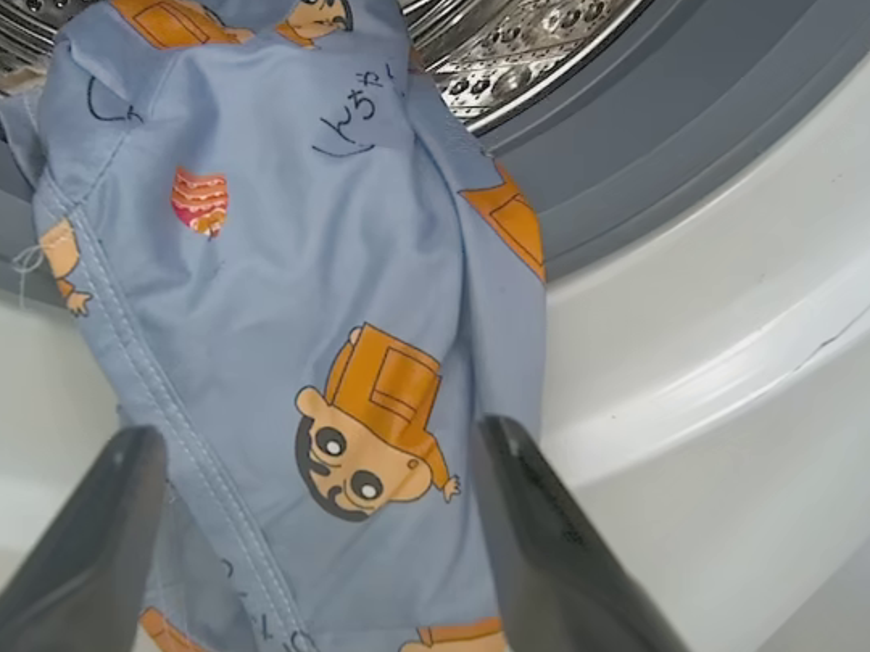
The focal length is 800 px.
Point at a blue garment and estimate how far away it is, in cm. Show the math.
Location: (282, 221)
Edges: (120, 404), (540, 285)
Size in pixels = √((540 − 120)² + (404 − 285)²) = 437 px
Actual size ≈ 11.1 cm
Depth = focal length × actual size / size in pixels = 800 × 11.1 / 437 = 20.3 cm
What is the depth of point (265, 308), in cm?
19.4
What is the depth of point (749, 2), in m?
0.226
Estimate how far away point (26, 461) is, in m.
0.245
